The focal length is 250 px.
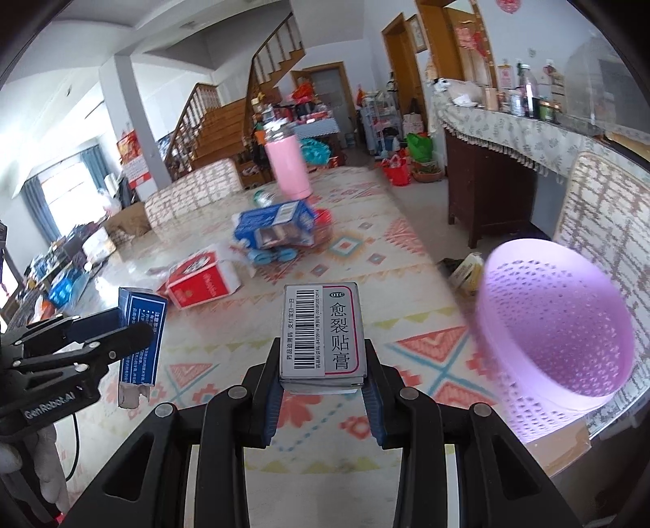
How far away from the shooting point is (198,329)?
27.9cm

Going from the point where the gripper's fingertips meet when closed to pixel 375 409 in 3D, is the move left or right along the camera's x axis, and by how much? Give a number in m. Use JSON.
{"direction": "right", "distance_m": 0.018}

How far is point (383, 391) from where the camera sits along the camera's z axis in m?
0.08

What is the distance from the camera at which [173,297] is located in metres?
0.28

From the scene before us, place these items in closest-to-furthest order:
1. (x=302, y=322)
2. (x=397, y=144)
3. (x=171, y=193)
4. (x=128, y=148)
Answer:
(x=302, y=322), (x=171, y=193), (x=128, y=148), (x=397, y=144)

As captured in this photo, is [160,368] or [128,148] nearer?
[160,368]

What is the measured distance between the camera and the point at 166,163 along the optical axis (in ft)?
8.65

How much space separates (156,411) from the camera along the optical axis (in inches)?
2.33

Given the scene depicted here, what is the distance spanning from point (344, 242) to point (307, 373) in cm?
27.2

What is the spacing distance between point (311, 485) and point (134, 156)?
3.30 metres

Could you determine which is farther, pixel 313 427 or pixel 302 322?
pixel 313 427

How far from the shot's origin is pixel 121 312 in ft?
0.47

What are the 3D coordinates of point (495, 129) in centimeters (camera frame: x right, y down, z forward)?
(78.7, -67.9, 75.9)

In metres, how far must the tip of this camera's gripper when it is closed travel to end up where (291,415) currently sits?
0.09

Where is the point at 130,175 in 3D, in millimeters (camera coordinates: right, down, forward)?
(-2313, -1279, 2179)

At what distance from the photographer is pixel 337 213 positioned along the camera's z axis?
42.8cm

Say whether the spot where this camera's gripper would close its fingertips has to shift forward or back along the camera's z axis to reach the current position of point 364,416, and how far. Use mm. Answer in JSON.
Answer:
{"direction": "forward", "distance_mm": 31}

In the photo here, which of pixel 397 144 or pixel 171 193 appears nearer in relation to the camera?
pixel 171 193

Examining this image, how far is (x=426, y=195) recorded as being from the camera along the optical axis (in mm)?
2137

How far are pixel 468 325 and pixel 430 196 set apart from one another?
226.5cm

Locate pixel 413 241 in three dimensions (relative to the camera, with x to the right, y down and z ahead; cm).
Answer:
(12.4, -5.2, 31.4)

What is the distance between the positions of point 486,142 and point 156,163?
3237 mm

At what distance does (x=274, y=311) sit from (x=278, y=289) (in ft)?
0.12

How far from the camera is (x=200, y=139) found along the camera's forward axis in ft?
11.58

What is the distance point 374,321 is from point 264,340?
11.0 centimetres

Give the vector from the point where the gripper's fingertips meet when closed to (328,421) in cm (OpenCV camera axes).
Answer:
(0.5, 6.8, 3.4)

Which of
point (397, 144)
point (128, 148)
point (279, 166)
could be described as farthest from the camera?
point (397, 144)
